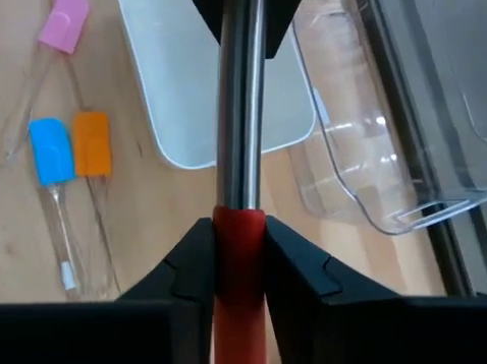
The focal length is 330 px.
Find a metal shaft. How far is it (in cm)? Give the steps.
Position in the image: (245, 24)
Edges: (219, 102), (261, 104)
Apparent span = sqrt((261 - 219)**2 + (104 - 102)**2) = 42 px
Actual span ~ 1.2 cm
Distance = focal length * actual span / apparent span = 330 * 1.2 / 42 = 9.4 cm
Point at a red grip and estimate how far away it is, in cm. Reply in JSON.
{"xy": [239, 339], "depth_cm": 9.4}
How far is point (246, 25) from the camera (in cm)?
9.5
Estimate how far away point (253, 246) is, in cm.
9.4
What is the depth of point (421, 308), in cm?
3.8
